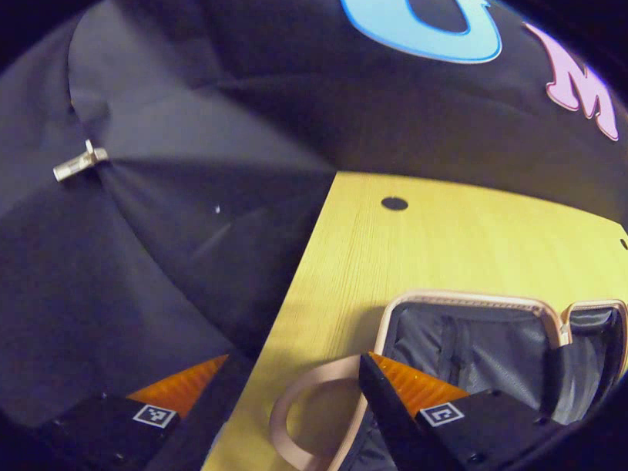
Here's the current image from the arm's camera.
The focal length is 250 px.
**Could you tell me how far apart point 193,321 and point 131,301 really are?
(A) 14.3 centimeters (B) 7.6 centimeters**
(A) 14.3 centimeters

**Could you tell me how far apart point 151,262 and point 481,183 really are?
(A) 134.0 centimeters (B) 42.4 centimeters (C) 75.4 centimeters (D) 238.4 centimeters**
(C) 75.4 centimeters

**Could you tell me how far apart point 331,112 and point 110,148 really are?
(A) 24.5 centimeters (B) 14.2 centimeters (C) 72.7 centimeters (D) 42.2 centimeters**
(D) 42.2 centimeters

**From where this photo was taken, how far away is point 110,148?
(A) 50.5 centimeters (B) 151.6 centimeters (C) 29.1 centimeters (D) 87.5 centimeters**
(C) 29.1 centimeters

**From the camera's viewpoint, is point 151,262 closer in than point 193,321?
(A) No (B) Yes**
(B) Yes

